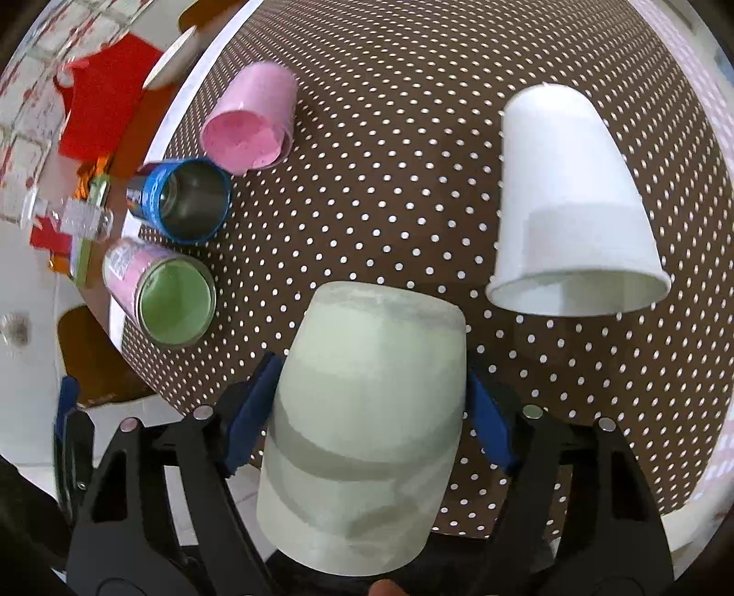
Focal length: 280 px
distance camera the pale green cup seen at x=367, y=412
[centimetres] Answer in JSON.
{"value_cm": 7.8}
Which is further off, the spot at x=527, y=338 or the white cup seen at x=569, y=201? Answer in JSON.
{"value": "spot at x=527, y=338"}
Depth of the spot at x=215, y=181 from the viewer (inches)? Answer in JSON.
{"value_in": 7.3}
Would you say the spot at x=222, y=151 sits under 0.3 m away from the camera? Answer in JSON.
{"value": true}
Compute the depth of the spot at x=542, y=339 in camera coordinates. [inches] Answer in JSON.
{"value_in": 4.5}
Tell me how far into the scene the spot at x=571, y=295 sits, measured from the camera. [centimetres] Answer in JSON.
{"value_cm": 10.7}
